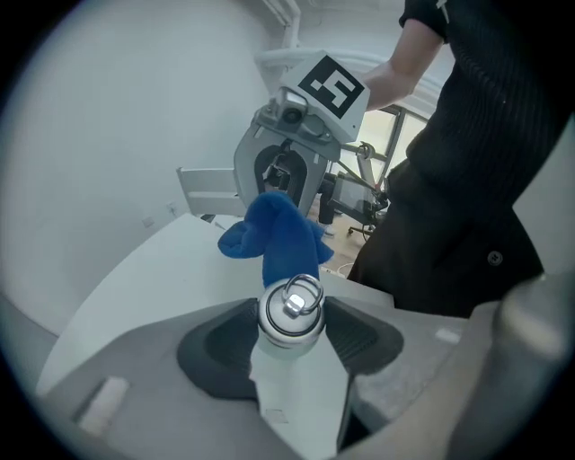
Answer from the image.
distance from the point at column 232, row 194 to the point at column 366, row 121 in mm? 2463
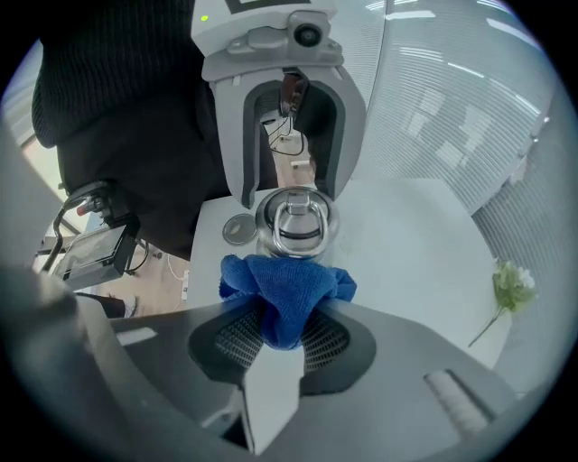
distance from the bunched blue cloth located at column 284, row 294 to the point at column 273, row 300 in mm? 9
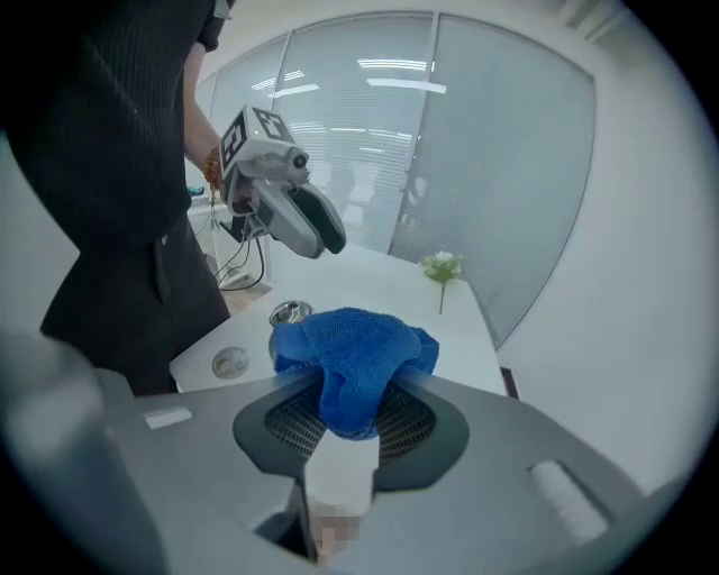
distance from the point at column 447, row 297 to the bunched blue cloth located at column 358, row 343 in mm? 539
